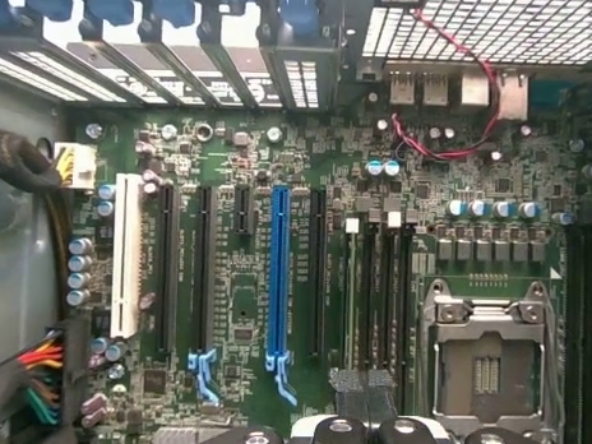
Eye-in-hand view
the spot at column 360, row 348 vs the spot at column 73, row 24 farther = the spot at column 360, row 348
distant one of the spot at column 402, row 17, the spot at column 401, row 295 = the spot at column 401, row 295
the socket seen at column 489, row 366 camera depth = 274 millimetres
nearest pick (the spot at column 179, row 160, the spot at column 45, row 77) = the spot at column 45, row 77
spatial distance the spot at column 401, row 295 to the socket seen at column 489, row 366 = 63 millimetres
the spot at column 547, row 5 depth estimate = 169 millimetres
the spot at column 73, row 24 to the spot at column 547, row 5 straight line = 167 millimetres
